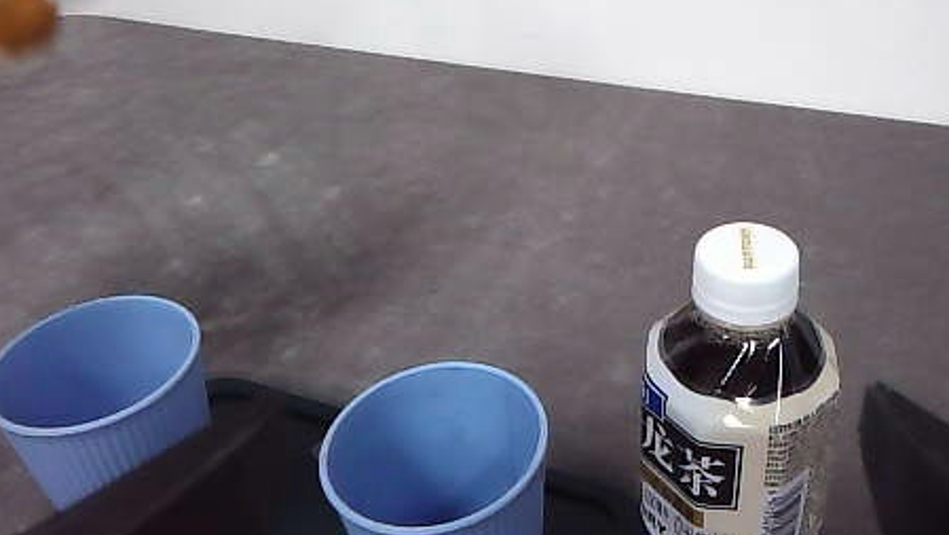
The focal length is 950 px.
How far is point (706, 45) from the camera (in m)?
0.770
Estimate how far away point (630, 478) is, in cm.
46.6
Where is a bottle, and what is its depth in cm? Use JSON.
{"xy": [740, 369], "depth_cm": 27.7}
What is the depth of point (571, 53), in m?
0.818
